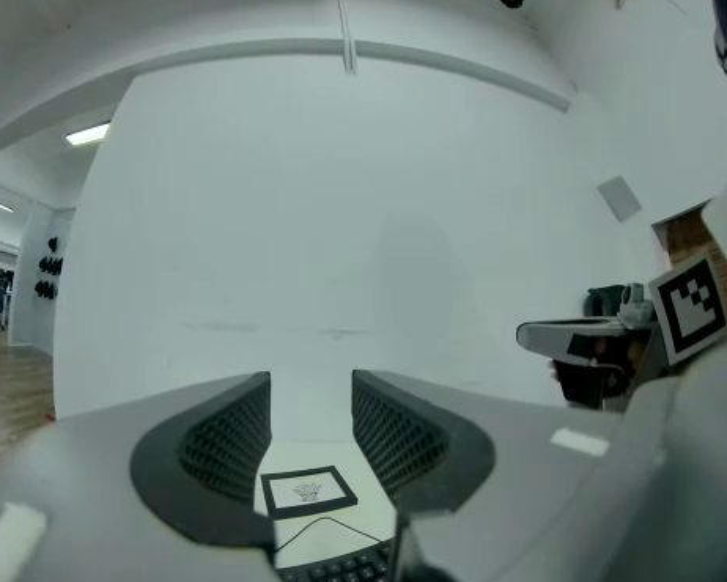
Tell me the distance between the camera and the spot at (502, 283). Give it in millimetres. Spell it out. seven hundred fourteen millimetres
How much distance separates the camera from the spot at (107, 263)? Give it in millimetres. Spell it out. four hundred eighty-eight millimetres
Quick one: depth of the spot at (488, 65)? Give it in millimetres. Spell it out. seven hundred ninety-two millimetres
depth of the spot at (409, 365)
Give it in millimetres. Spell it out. six hundred thirty-three millimetres
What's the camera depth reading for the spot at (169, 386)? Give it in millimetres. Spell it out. five hundred seven millimetres
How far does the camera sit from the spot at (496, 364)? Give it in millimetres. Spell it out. six hundred eighty-one millimetres
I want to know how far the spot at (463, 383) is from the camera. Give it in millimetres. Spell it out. six hundred fifty-five millimetres
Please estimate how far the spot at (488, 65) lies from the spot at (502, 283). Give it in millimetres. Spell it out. one thousand thirty-five millimetres
